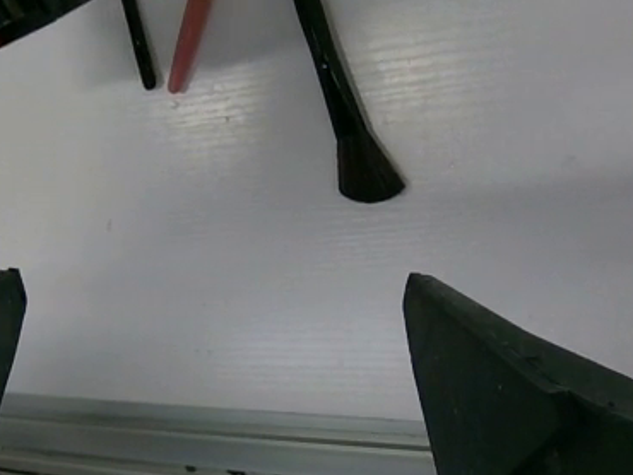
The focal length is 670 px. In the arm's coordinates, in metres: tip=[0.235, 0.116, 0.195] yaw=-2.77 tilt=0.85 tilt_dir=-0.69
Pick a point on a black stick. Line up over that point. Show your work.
Black stick: at (136, 21)
Spot straight below the gripper: (419, 193)
Gap right in the picture ≈ -0.150 m
Gap up in the picture ≈ 0.082 m
Picture right, in the arm's axes = (cos(yaw), sin(yaw)) = (cos(-2.77), sin(-2.77)) = (-0.932, -0.363)
Picture up, in the arm's axes = (-sin(yaw), cos(yaw)) = (0.363, -0.932)
Move = gap right × picture right + gap up × picture up = -0.150 × (-0.932, -0.363) + 0.082 × (0.363, -0.932) = (0.170, -0.022) m
Goal = tip + move = (0.235, 0.116) + (0.170, -0.022) = (0.405, 0.094) m
Length of the move = √(0.170² + (-0.022)²) = 0.171 m
Lined up before moving (within 0.02 m)? 0.171 ≥ 0.02, so no
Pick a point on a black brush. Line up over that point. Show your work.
Black brush: at (370, 178)
Spot straight below the gripper: (419, 193)
Gap right in the picture ≈ -0.020 m
Gap up in the picture ≈ 0.006 m
Picture right, in the arm's axes = (cos(yaw), sin(yaw)) = (cos(-2.77), sin(-2.77)) = (-0.932, -0.363)
Picture up, in the arm's axes = (-sin(yaw), cos(yaw)) = (0.363, -0.932)
Move = gap right × picture right + gap up × picture up = -0.020 × (-0.932, -0.363) + 0.006 × (0.363, -0.932) = (0.021, 0.002) m
Goal = tip + move = (0.235, 0.116) + (0.021, 0.002) = (0.256, 0.118) m
Length of the move = √(0.021² + 0.002²) = 0.021 m
Lined up before moving (within 0.02 m)? 0.021 ≥ 0.02, so no
